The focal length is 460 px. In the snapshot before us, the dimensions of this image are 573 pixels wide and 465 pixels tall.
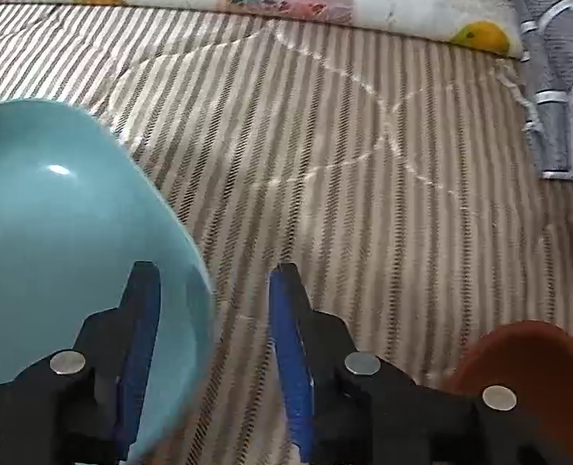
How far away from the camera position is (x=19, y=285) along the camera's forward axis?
0.150 meters

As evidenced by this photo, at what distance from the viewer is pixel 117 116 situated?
0.224 meters

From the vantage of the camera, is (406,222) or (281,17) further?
(281,17)

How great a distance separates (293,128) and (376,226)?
0.065 meters

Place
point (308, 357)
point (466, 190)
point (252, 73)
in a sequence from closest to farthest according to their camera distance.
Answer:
point (308, 357) < point (466, 190) < point (252, 73)

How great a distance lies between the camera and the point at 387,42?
0.259 meters

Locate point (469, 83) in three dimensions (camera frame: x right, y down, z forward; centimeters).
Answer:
(11.2, -8.3, 25.0)

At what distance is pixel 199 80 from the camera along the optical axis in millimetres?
238

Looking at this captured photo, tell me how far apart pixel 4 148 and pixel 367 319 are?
0.164 metres

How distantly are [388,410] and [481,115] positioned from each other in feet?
0.688

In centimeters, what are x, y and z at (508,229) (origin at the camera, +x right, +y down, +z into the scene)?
(10.8, 0.2, 20.6)

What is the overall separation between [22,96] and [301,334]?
228 mm

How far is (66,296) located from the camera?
0.150m

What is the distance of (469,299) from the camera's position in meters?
0.190

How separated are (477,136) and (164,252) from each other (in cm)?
17.6

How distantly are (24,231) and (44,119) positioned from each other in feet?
0.151

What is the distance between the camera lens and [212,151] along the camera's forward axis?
0.217 m

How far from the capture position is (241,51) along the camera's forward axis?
0.251m

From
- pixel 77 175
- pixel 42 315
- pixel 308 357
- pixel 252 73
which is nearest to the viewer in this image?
pixel 308 357

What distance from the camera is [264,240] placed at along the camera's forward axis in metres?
0.197

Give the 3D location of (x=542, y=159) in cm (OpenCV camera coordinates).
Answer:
(13.8, -3.3, 21.7)

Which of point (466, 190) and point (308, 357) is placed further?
point (466, 190)
